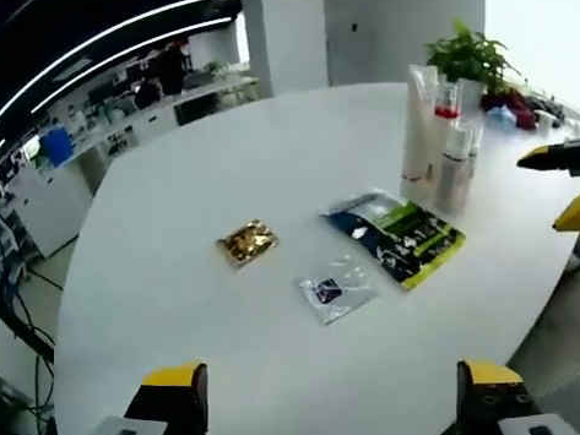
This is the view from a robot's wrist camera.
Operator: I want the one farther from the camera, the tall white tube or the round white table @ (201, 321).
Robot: tall white tube
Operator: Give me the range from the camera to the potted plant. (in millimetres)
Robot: 618
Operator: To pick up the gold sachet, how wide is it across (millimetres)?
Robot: 57
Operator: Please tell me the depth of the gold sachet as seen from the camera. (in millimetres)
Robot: 308
